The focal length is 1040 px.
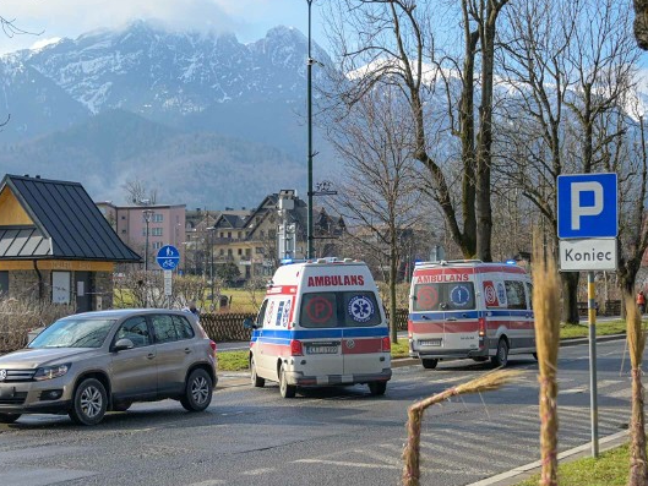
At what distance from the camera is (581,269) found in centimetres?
1034

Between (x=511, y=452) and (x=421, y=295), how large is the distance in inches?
520

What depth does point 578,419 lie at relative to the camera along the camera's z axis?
49.1 feet

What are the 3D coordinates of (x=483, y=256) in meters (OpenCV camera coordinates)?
(4.95, 0.42, 32.42)

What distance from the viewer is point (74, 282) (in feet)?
121

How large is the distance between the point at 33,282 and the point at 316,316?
817 inches

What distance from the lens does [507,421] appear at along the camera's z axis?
586 inches

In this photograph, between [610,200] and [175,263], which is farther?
[175,263]

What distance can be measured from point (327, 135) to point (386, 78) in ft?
8.42

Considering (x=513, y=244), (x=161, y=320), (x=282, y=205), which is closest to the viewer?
(x=161, y=320)

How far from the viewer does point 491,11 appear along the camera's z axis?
31.0 m

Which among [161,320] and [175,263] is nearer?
[161,320]

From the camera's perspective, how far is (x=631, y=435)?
265 inches

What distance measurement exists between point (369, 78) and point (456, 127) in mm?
3344

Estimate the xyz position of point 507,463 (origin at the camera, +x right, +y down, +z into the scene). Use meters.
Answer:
(1.98, 2.38, 11.25)

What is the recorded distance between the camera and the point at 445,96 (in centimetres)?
3326

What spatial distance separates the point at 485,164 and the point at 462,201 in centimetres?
165

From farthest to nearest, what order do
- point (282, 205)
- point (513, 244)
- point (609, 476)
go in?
point (513, 244) → point (282, 205) → point (609, 476)

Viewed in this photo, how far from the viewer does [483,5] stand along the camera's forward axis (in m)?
31.5

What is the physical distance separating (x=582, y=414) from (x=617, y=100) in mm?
27871

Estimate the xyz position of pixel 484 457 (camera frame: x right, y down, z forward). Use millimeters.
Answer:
(1797, 2401, 11665)

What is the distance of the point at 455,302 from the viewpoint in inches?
978

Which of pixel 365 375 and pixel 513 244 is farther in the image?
pixel 513 244
